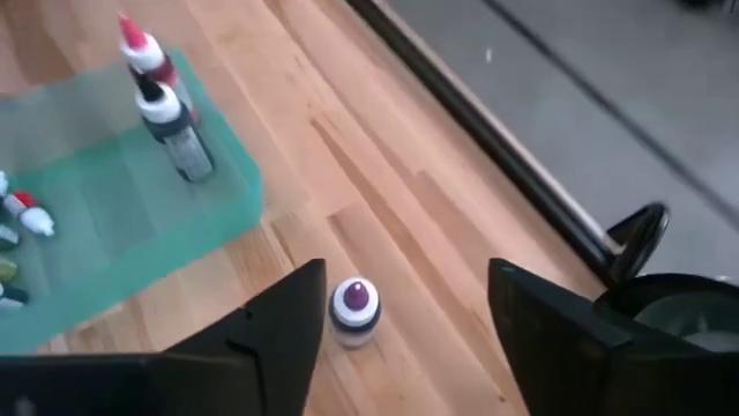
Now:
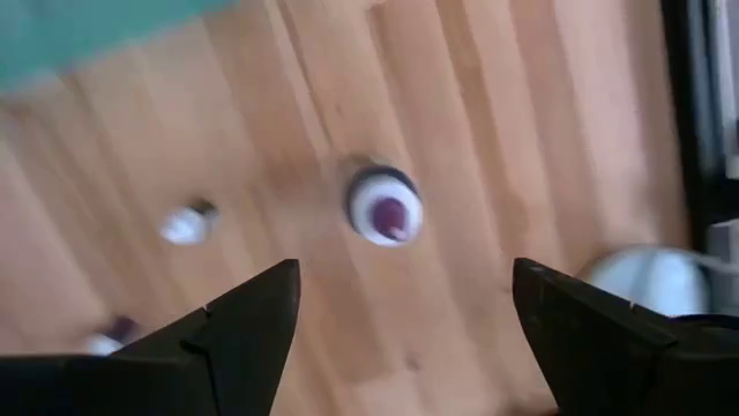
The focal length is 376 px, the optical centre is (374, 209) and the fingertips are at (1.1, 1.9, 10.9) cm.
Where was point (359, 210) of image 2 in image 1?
[337, 299]
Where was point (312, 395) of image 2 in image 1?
out of view
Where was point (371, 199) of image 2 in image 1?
[343, 287]
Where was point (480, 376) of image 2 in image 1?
out of view
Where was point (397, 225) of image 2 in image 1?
[364, 298]
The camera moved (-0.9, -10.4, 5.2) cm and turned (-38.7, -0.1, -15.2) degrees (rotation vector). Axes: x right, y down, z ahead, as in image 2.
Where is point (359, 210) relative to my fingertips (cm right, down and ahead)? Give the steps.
Same point in image 1: (337, 299)
Lens distortion: small
With the camera's turn undone = (337, 299) rotated by (38.7, 0.1, 15.2) degrees = (347, 20)
Shift in y = 20 − 210 = -190 px
Pixels from centre = 20 − 209 = -189 px
Depth = (focal length × move down − pixels from centre × move ahead) / shift = (376 × (-10.4) − (-189) × 5.2) / (-190) = (-3910.4 − (-982.8)) / (-190) = -2927.6 / (-190) = 15.4 cm
Right of the camera = (x − centre x) × depth / focal length = (359 − 374) × 15.4 / 376 = -0.6 cm
Down from the camera = (y − centre y) × depth / focal length = (210 − 209) × 15.4 / 376 = 0.0 cm
From the fingertips = (right, down, depth) − fingertips = (-0.6, 0.0, 15.4) − (1.1, 1.9, 10.9) = (-1.7, -1.9, 4.5) cm
Between the fingers? no
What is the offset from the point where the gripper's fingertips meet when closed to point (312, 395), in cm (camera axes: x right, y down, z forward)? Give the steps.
Same point in image 1: out of view, so can't triangulate
Estimated depth ≈ 27.7 cm
Right of the camera ≈ -4.6 cm
Down from the camera ≈ 13.9 cm
From the fingertips = (right, down, depth) − fingertips = (-4.6, 13.9, 27.7) − (1.1, 1.9, 10.9) = (-5.7, 12.0, 16.8) cm
Between the fingers? no
